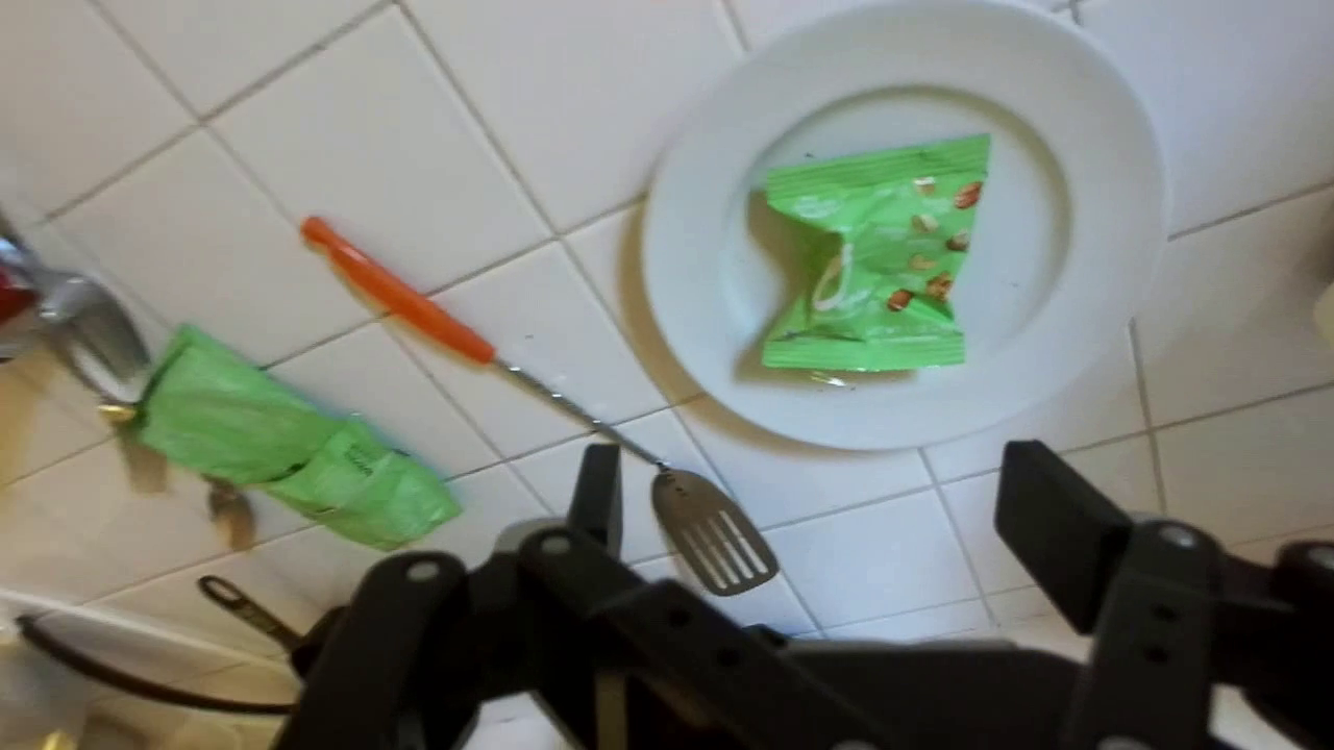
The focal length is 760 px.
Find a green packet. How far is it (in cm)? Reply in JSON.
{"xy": [882, 206], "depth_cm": 29.7}
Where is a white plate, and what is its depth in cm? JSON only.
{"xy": [914, 71], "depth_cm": 27.8}
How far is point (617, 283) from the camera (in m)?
0.365
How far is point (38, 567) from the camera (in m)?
0.574
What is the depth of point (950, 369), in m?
0.364
